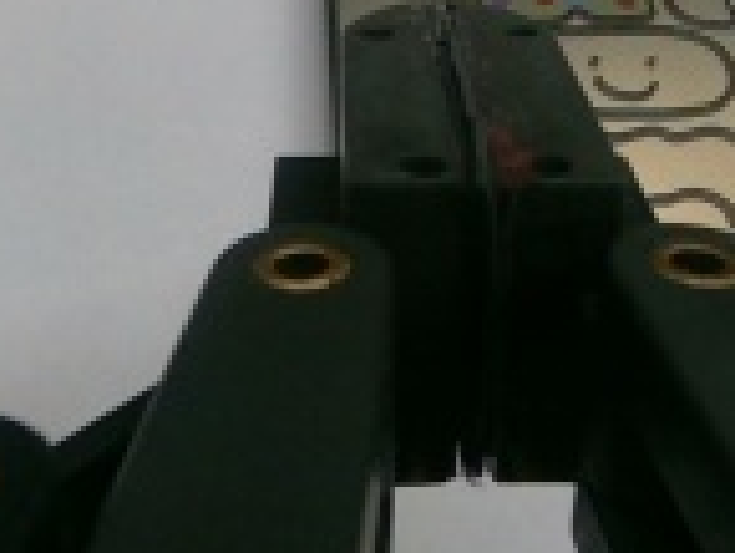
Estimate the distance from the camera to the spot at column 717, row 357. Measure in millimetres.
70
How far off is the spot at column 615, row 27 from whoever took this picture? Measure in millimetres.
203
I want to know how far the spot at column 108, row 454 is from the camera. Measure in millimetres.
73
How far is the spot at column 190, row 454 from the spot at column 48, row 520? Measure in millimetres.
9
